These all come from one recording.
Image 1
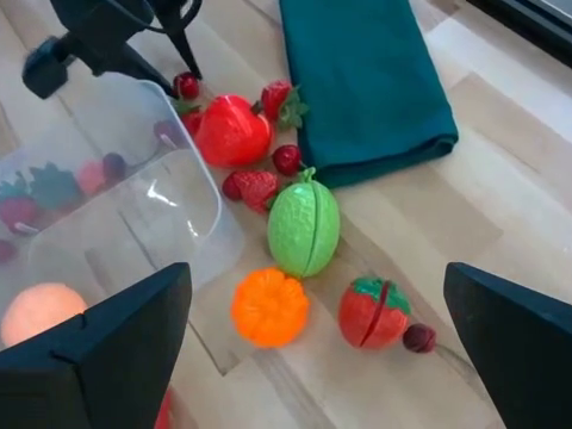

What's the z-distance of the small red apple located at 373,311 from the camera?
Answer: 23.3 cm
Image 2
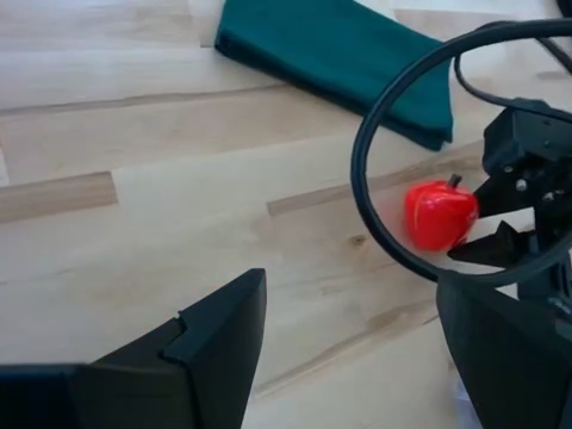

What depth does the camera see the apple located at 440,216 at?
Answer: 29.1 cm
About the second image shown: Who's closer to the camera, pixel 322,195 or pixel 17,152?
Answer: Pixel 17,152
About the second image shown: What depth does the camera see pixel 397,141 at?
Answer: 35.4 cm
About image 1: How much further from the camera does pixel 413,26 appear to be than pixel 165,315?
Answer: 24.7 cm
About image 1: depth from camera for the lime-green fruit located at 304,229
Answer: 25.7 cm
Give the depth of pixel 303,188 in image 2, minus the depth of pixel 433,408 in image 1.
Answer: 6.1 cm
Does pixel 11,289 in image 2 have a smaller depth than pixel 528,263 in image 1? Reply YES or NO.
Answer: YES
